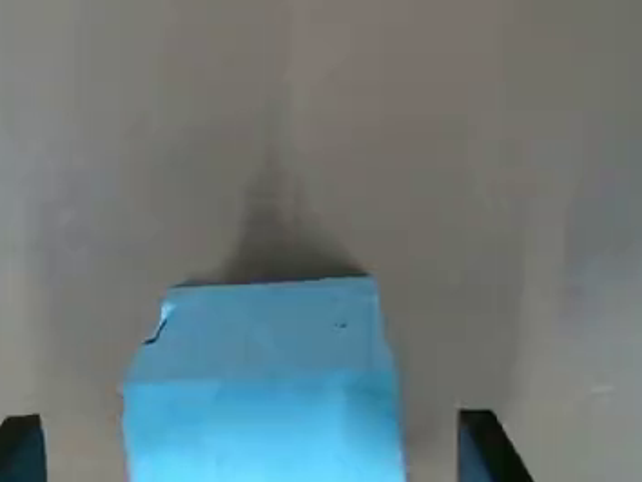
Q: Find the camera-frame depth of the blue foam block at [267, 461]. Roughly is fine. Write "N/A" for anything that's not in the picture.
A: 150 millimetres
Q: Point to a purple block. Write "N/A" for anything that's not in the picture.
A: N/A
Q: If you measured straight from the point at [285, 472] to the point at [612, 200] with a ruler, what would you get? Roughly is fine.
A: 117 millimetres
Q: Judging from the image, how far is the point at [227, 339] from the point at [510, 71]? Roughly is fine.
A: 103 millimetres
